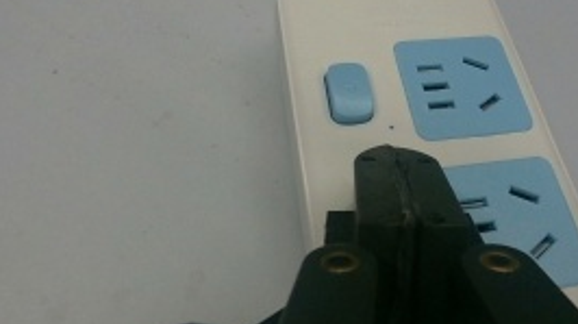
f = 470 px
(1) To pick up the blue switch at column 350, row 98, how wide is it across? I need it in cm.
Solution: About 1.1 centimeters across.
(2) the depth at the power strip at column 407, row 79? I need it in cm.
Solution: The depth is 13.2 centimeters.
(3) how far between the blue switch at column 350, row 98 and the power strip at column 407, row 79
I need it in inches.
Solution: 0.7 inches
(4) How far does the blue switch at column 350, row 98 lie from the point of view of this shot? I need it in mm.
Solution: Maybe 125 millimeters.
